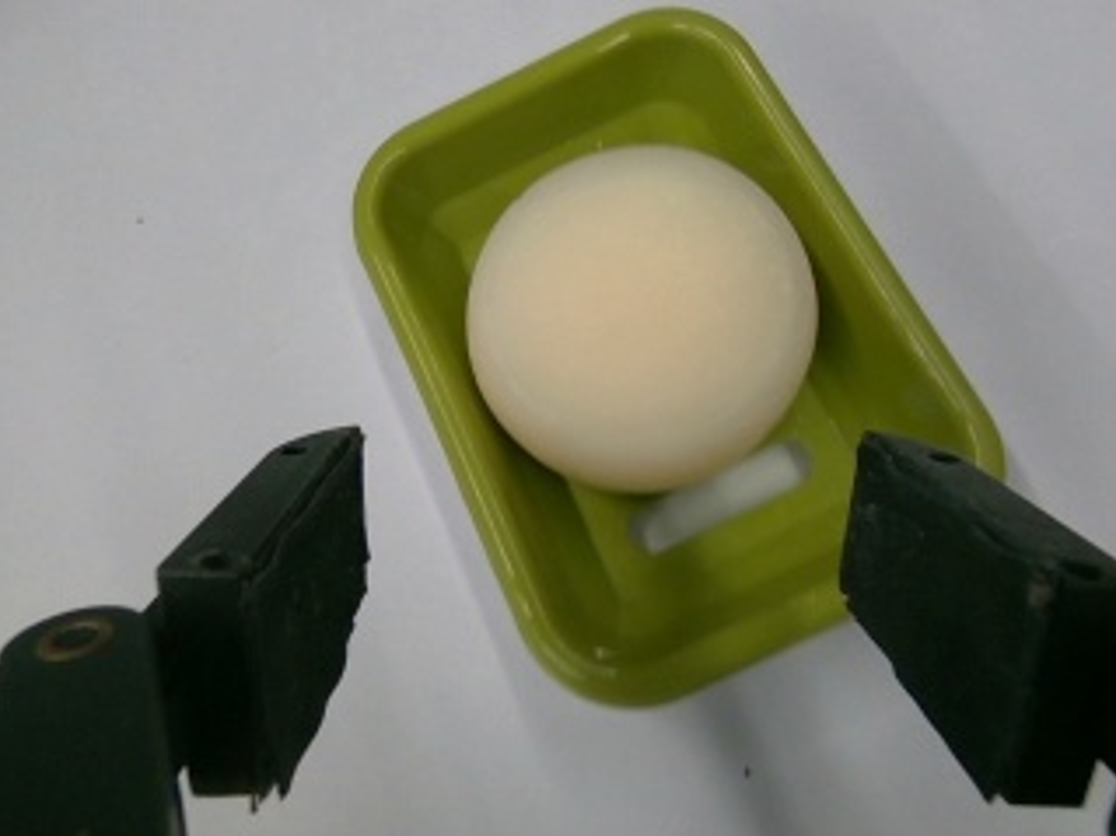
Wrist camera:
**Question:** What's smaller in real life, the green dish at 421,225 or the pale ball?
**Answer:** pale ball

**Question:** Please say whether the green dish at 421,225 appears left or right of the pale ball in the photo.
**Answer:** left

